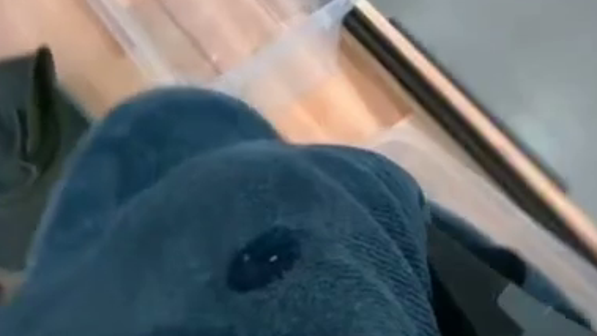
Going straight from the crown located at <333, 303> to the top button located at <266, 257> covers 1.4 cm.
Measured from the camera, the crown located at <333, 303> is 6.9 cm away.
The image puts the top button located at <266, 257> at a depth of 7.8 cm.
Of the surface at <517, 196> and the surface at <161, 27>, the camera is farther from the surface at <161, 27>.
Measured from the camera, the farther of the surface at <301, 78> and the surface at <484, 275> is the surface at <301, 78>.
